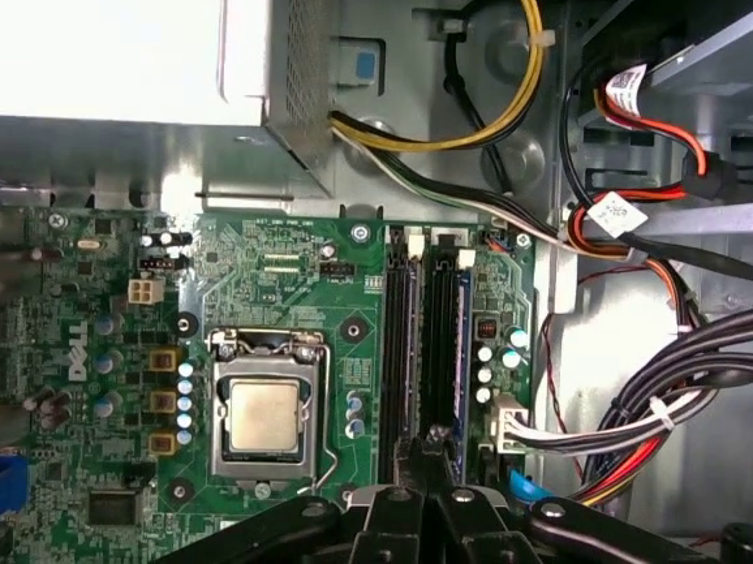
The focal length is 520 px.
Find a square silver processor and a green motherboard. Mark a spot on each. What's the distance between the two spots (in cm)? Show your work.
Square silver processor: pixel (265, 407), depth ≈ 22.5 cm
Green motherboard: pixel (160, 443), depth ≈ 22.3 cm
Offset across the image ≈ 4.8 cm
Depth offset = 22.5 - 22.3 = 0.2 cm
Straight-line distance = sqrt(offset across the image^2 + depth offset^2) = sqrt(4.8^2 + 0.2^2) = 4.8 cm
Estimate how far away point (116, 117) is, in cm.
8.6
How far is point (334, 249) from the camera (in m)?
0.22
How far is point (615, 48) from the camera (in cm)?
17.5
